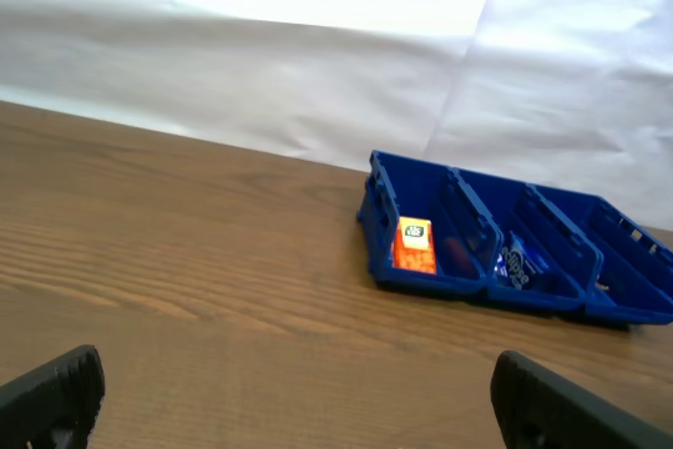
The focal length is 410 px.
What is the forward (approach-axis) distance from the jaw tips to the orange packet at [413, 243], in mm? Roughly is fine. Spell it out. two hundred seventy-seven millimetres
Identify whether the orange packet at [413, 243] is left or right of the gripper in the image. right
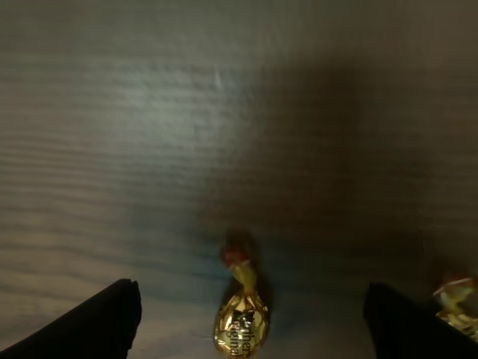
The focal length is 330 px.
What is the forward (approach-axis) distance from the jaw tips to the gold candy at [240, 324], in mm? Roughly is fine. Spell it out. ten millimetres
